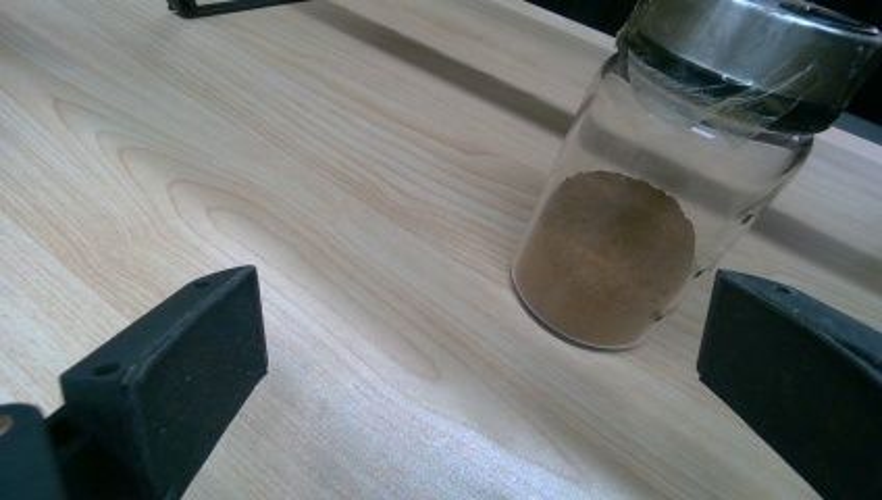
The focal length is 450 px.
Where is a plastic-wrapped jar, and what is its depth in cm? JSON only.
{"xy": [733, 76], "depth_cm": 9.5}
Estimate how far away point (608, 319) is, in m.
0.146
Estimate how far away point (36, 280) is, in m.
0.130
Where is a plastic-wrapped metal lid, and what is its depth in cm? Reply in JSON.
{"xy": [789, 48], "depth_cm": 8.9}
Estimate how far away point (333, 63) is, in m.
0.276
